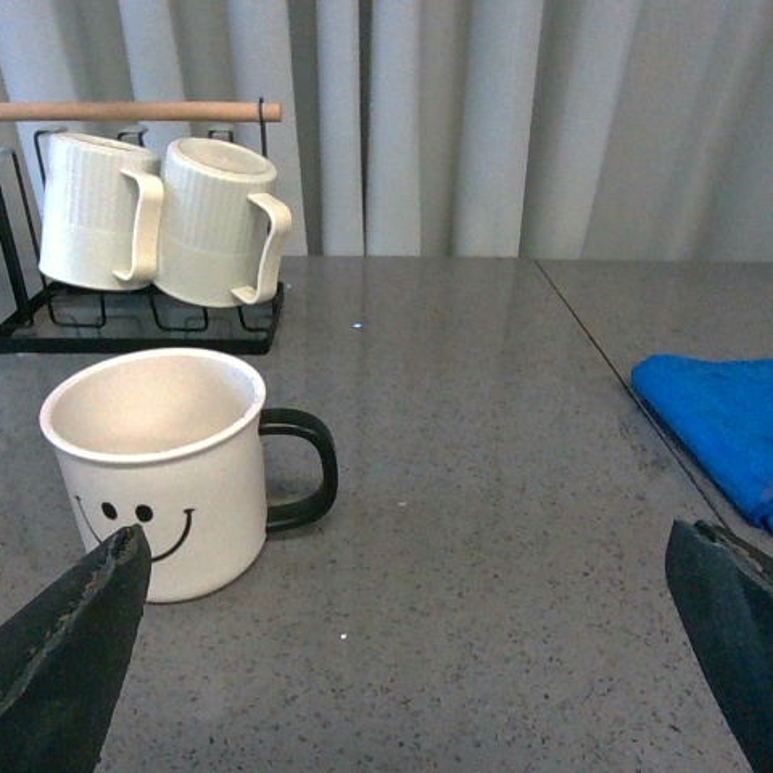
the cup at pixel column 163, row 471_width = 11.0 centimeters
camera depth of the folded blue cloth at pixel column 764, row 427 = 37.9 centimeters
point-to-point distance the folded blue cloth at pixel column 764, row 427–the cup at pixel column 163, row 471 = 34.8 centimeters
